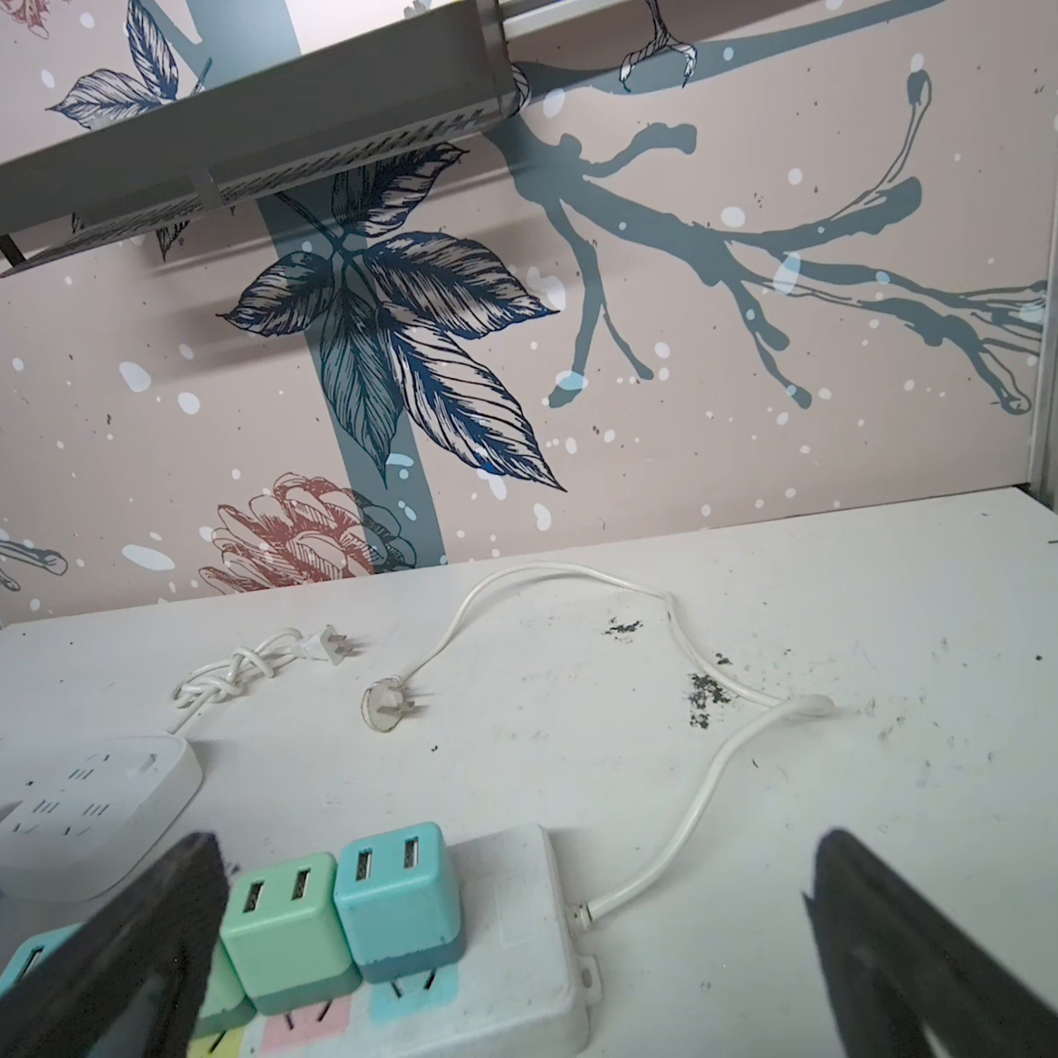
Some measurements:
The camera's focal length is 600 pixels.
Q: If the camera's axes are x right, y down, z forward, what are the coordinates of the white power strip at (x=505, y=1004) relative to the camera, in inches?
A: (-0.2, 6.5, 8.5)
Q: Compute the position of the teal plug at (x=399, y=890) relative to the camera in inches. Axis convention: x right, y down, z forward.
A: (-1.7, 5.0, 8.5)
